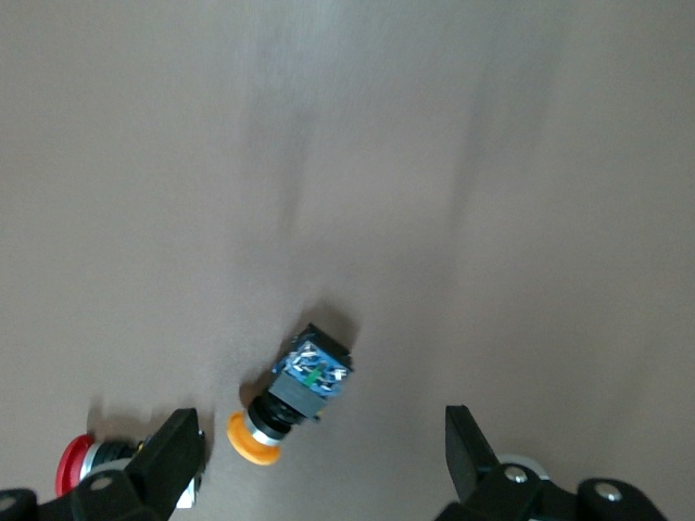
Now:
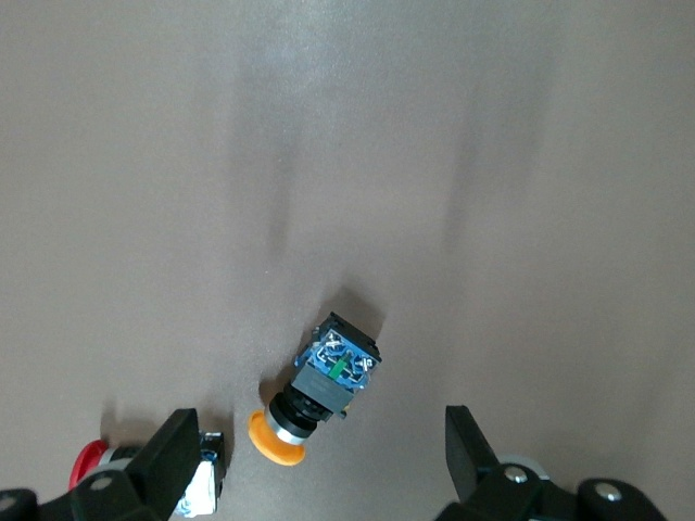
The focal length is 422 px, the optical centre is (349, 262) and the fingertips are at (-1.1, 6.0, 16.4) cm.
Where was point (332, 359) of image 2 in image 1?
[308, 368]
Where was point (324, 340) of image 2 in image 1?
[300, 350]
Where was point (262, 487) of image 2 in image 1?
[238, 482]
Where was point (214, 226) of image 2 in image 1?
[215, 226]
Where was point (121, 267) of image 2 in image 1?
[113, 270]
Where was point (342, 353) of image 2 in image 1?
[317, 363]
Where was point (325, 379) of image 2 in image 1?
[300, 386]
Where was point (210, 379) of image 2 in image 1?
[193, 380]
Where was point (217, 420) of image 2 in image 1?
[200, 419]
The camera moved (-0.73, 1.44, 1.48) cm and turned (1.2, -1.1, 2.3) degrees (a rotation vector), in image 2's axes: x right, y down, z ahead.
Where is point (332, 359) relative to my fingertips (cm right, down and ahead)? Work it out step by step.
Same point in image 1: (308, 368)
Lens distortion: small
Without the rotation = (308, 368) rotated by (-1.2, 1.1, -2.3) degrees = (320, 379)
Shift in y = 379 − 359 = 20 px
Pixels from centre = 379 − 262 = 117 px
Depth = (focal length × move down − pixels from centre × move ahead) ÷ shift = (422 × 1.44 − 117 × 1.48) ÷ 20 = (607.68 − 173.16) ÷ 20 = 434.52 ÷ 20 = 21.7 cm
Right of the camera = (x − centre x) × depth ÷ focal length = (332 − 349) × 21.7 ÷ 422 = -0.9 cm
Down from the camera = (y − centre y) × depth ÷ focal length = (359 − 262) × 21.7 ÷ 422 = 5.0 cm
From the fingertips = (right, down, depth) − fingertips = (-0.9, 5.0, 21.7) − (-1.1, 6.0, 16.4) = (0.2, -1.0, 5.3) cm
Would the fingertips close on that exact spot? no
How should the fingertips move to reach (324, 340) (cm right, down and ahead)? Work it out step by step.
Same point in image 1: (300, 350)
Lens distortion: small
Without the rotation = (300, 350) rotated by (-1.2, 1.1, -2.3) degrees = (312, 361)
Shift in y = 361 − 340 = 21 px
Pixels from centre = 361 − 262 = 99 px
Depth = (focal length × move down − pixels from centre × move ahead) ÷ shift = (422 × 1.44 − 99 × 1.48) ÷ 21 = (607.68 − 146.52) ÷ 21 = 461.16 ÷ 21 = 22.0 cm
Right of the camera = (x − centre x) × depth ÷ focal length = (324 − 349) × 22.0 ÷ 422 = -1.3 cm
Down from the camera = (y − centre y) × depth ÷ focal length = (340 − 262) × 22.0 ÷ 422 = 4.1 cm
From the fingertips = (right, down, depth) − fingertips = (-1.3, 4.1, 22.0) − (-1.1, 6.0, 16.4) = (-0.2, -1.9, 5.6) cm
Would the fingertips close on that exact spot? no
